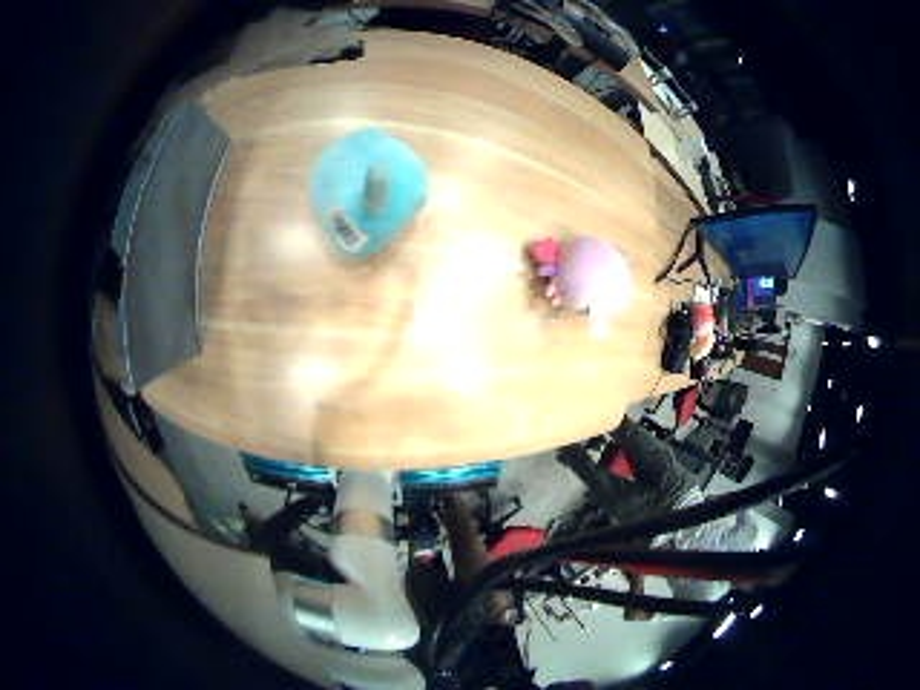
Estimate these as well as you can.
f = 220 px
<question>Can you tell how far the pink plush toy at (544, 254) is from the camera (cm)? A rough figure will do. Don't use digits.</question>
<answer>Twenty-six centimetres</answer>
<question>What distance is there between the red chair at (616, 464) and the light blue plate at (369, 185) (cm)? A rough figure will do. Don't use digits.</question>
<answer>One hundred fifty-two centimetres</answer>
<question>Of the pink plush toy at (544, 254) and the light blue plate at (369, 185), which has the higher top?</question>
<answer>The light blue plate</answer>
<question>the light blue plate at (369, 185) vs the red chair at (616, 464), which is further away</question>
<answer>The red chair</answer>
